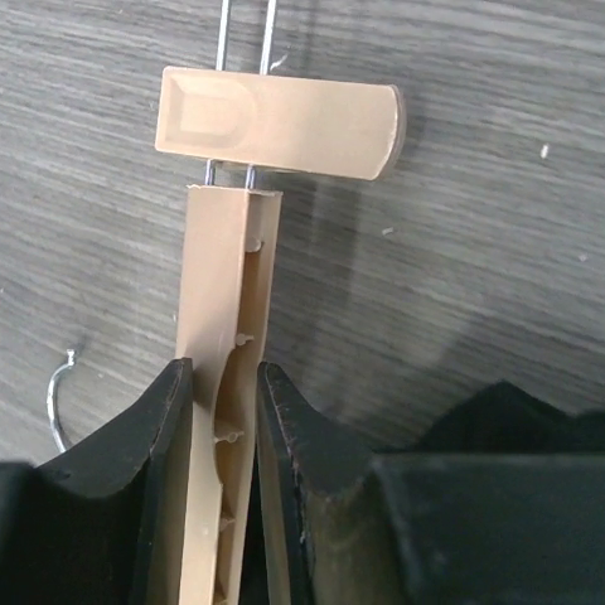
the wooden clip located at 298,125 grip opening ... 2.0 cm
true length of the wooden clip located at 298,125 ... 5.6 cm
